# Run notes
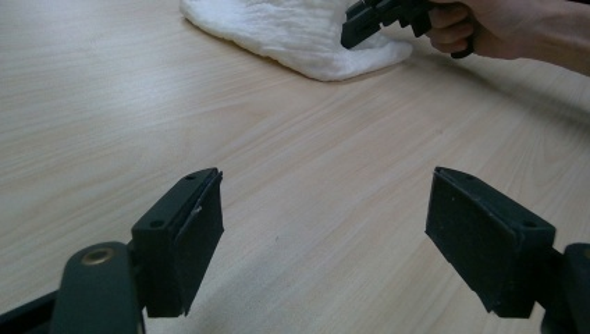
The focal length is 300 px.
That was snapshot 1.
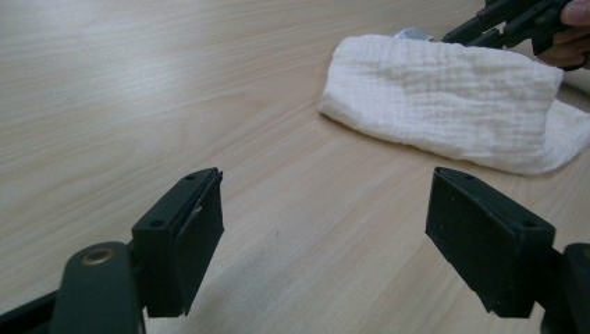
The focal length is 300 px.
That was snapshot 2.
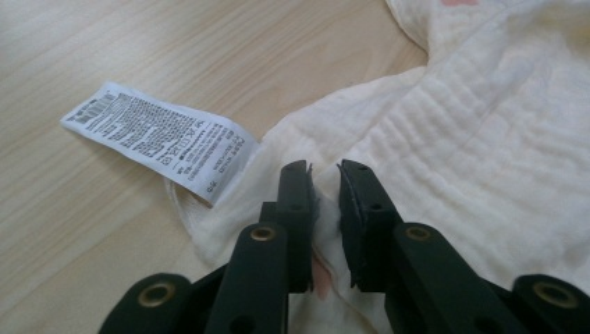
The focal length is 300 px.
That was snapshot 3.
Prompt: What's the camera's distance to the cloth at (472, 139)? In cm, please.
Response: Roughly 12.0 cm.

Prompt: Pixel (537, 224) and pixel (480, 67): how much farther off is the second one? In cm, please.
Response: Depth difference is 4.8 cm.

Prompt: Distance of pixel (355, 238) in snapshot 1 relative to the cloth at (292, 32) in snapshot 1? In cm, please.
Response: ~19.7 cm

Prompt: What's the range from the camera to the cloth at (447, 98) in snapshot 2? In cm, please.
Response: Around 22.5 cm.

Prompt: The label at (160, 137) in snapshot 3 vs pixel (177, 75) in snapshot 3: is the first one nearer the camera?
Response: yes

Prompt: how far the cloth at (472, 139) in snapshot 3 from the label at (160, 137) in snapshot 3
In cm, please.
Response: Looks like 12.9 cm.

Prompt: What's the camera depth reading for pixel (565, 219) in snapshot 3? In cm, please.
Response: Looks like 9.6 cm.

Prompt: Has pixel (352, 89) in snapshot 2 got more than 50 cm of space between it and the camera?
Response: no

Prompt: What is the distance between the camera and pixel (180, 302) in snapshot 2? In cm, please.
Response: Close to 6.9 cm.

